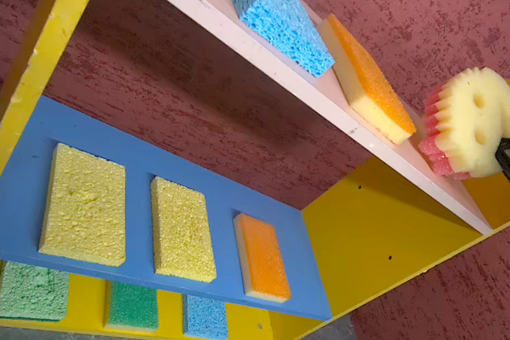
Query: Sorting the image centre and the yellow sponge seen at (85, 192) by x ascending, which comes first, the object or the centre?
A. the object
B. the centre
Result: A. the object
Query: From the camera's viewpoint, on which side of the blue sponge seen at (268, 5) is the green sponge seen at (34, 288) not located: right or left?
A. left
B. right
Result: B. right
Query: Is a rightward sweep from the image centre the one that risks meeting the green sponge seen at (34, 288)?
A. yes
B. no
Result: B. no
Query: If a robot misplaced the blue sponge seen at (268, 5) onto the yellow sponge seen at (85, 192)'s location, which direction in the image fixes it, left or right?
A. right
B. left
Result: A. right
